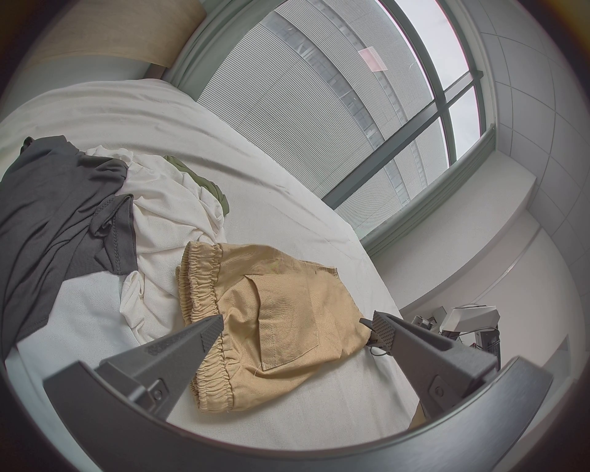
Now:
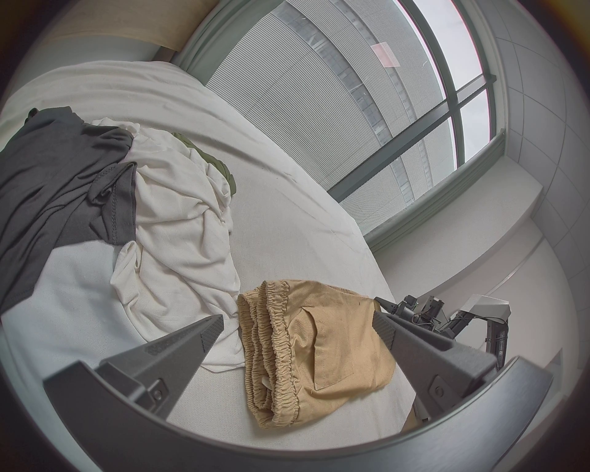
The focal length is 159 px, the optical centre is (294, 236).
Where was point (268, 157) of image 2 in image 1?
[261, 170]
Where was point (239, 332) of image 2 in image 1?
hidden
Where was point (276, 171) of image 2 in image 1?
[269, 185]
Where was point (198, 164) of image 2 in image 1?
[191, 189]
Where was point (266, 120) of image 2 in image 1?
[258, 132]
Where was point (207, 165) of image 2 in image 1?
[200, 189]
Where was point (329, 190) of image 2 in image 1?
[324, 197]
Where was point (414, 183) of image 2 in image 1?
[409, 184]
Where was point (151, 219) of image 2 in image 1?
[150, 249]
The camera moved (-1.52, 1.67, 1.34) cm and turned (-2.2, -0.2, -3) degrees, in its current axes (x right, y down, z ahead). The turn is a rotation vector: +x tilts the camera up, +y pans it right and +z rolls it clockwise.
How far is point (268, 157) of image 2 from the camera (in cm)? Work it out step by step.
In image 1: (261, 170)
Lens distortion: too large to triangulate
Depth ~ 59.2 cm
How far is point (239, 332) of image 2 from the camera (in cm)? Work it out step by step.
In image 1: hidden, so can't triangulate
Depth ~ 16.1 cm
